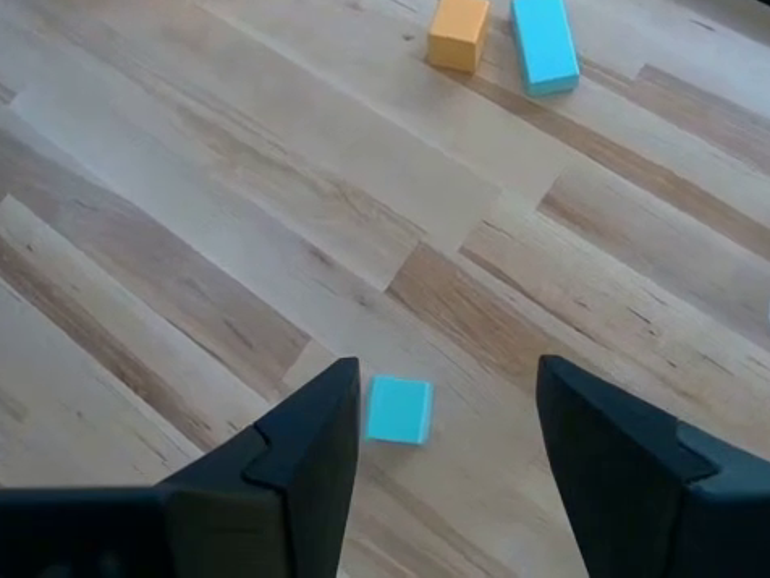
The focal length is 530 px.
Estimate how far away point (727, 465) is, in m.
0.06
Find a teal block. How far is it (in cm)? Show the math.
Location: (398, 410)
Endpoints: (395, 443), (402, 379)
Span in pixels = √((402 − 395)² + (443 − 379)²) = 64 px
True span ≈ 3.2 cm
Distance from the camera = focal length × true span ÷ span in pixels = 530 × 3.2 ÷ 64 = 26.5 cm
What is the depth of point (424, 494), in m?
0.28
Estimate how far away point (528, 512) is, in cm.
27.2
